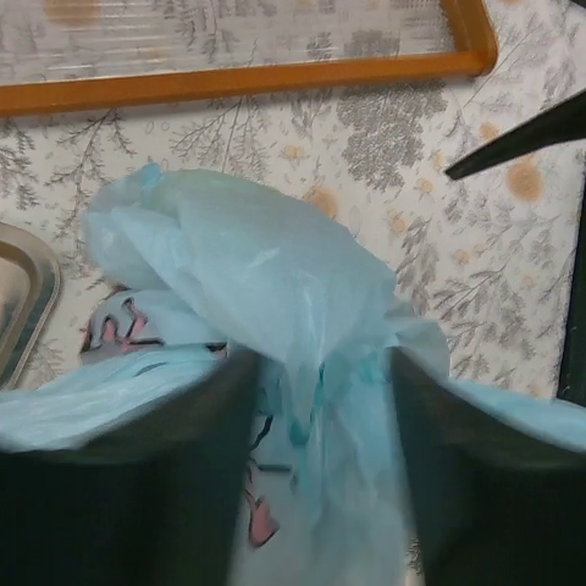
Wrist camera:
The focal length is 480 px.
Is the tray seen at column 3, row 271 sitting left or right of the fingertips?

Left, that's it.

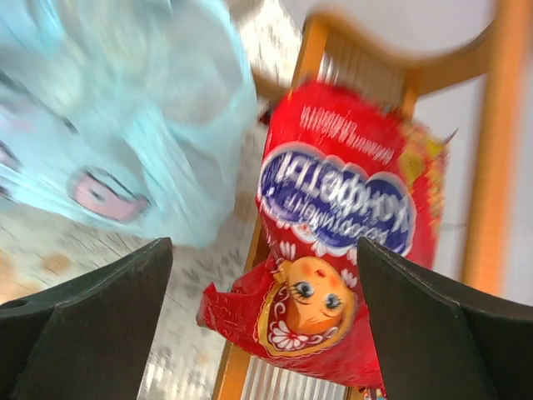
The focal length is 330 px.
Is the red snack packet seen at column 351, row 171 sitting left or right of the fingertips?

Right, that's it.

